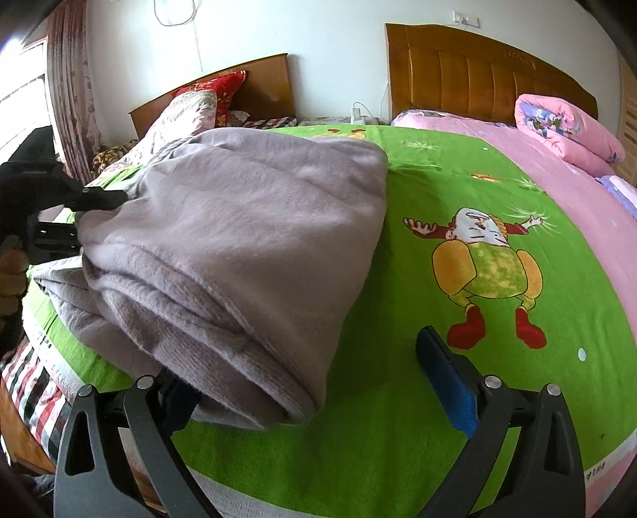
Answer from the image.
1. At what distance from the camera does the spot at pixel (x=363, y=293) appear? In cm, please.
14.7 centimeters
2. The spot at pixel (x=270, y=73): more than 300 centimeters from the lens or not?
no
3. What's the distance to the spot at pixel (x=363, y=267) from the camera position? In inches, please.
4.8 inches
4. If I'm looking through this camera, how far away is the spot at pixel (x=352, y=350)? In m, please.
0.121 meters
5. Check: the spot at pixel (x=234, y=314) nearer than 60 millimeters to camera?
no
